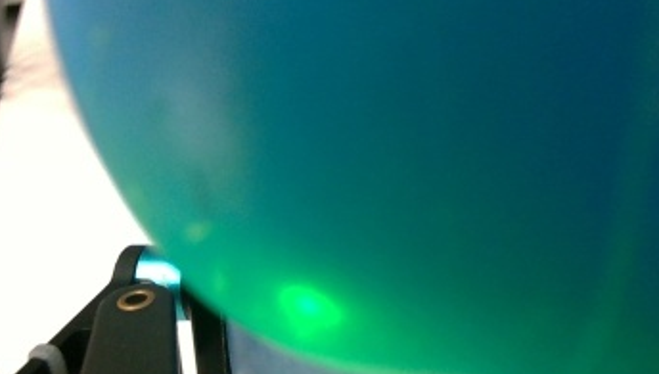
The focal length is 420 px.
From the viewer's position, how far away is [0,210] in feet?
0.86

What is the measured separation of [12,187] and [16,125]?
0.07 m

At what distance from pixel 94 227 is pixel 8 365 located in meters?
0.09

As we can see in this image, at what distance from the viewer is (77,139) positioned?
31.0 centimetres

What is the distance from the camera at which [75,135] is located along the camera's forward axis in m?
0.31

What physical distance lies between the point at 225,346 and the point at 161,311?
2.4cm

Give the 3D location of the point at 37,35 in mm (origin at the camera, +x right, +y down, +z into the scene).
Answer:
(-299, -155, 409)

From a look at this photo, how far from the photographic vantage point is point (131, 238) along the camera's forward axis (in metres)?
0.25

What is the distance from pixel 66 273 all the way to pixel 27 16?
0.36m

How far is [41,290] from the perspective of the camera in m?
0.23

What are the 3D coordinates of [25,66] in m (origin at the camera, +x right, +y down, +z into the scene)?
(-0.284, -0.113, 0.372)

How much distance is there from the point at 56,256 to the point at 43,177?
0.244 feet

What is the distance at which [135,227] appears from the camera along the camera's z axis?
0.26 metres

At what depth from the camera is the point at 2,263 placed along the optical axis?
23.5 cm

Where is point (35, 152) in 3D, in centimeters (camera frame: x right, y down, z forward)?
(-22.2, -2.6, 29.9)

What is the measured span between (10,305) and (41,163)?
0.12 m

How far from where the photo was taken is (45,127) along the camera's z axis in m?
0.32

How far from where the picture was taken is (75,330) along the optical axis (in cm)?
6.8
